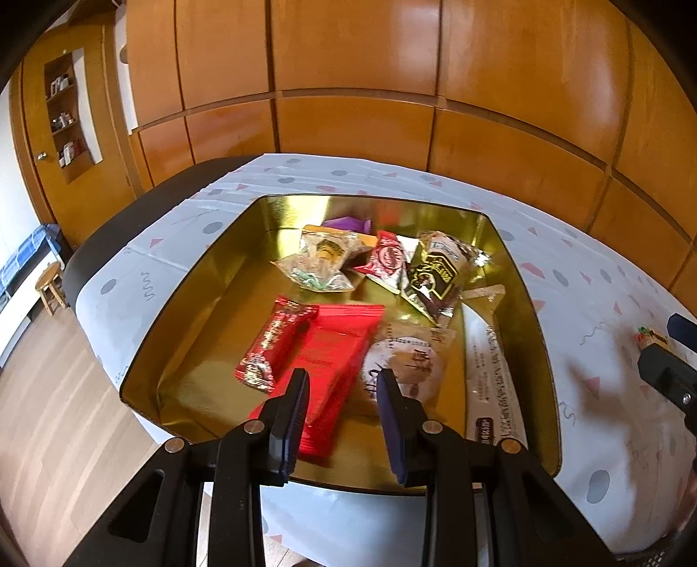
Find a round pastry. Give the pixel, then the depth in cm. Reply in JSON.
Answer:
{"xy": [405, 367], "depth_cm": 17.0}

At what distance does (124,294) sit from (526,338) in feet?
1.39

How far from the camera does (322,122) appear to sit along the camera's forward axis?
0.51 metres

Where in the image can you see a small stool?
[50, 284]

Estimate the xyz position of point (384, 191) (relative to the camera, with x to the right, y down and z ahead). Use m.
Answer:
(0.067, -0.180, 0.399)

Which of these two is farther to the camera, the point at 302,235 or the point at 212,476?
the point at 302,235

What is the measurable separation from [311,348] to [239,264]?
0.498 ft

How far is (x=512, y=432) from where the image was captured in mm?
131

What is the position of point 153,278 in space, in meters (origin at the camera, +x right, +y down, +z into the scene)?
(-0.238, -0.032, 0.274)

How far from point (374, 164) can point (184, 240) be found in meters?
0.38

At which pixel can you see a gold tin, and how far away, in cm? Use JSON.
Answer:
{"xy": [183, 305], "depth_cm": 19.7}

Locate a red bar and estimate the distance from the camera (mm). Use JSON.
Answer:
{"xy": [275, 345], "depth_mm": 186}

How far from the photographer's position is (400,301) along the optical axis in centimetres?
24.1

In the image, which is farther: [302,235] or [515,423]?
[302,235]

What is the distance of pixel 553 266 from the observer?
0.929 ft

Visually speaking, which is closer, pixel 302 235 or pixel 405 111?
pixel 302 235

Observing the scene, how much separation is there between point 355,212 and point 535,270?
0.24 metres

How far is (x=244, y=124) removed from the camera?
0.57 m

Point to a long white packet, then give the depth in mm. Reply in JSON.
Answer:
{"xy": [492, 375], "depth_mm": 165}

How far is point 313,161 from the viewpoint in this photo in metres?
0.51

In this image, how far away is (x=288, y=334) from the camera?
19.4 cm

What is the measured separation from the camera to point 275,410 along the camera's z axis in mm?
87

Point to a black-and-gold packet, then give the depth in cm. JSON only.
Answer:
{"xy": [436, 271], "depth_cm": 22.5}
